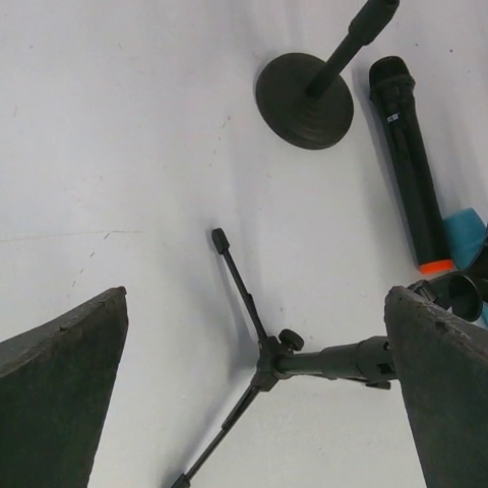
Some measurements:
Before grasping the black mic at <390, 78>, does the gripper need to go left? no
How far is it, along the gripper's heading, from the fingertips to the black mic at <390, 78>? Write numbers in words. thirty-six centimetres
